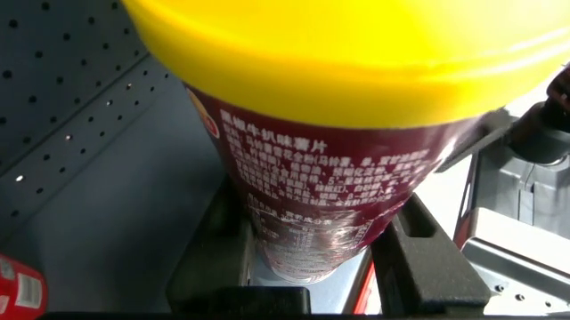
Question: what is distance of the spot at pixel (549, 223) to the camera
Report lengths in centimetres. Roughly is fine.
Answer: 43cm.

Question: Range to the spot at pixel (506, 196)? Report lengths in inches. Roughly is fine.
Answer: 18in.

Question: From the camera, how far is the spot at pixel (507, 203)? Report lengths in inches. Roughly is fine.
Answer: 17in.

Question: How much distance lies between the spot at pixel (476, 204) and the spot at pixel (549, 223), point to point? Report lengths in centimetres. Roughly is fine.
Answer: 10cm.

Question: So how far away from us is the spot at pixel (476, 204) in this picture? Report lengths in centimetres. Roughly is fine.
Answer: 44cm.

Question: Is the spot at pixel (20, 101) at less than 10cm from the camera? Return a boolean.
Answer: False

